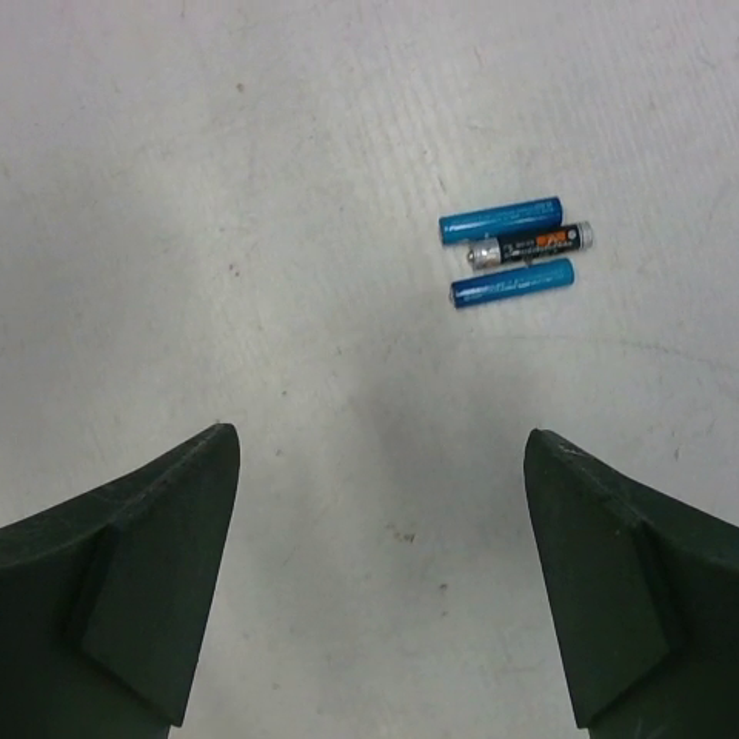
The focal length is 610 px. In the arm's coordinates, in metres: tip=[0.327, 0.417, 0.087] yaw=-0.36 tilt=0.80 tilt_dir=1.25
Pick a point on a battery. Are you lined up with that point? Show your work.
Battery: at (533, 245)
Going straight down, the gripper lands at: (389, 402)
Offset right in the picture ≈ 0.050 m
Offset up in the picture ≈ 0.057 m
Picture right, in the arm's axes = (cos(yaw), sin(yaw)) = (cos(-0.36), sin(-0.36)) = (0.936, -0.352)
Picture up, in the arm's axes = (-sin(yaw), cos(yaw)) = (0.352, 0.936)
Move = offset right × picture right + offset up × picture up = 0.050 × (0.936, -0.352) + 0.057 × (0.352, 0.936) = (0.067, 0.036) m
Target = tip + move = (0.327, 0.417) + (0.067, 0.036) = (0.394, 0.453) m
Length of the move = √(0.067² + 0.036²) = 0.076 m
Lined up (within 0.02 m)? 0.076 ≥ 0.02, so no
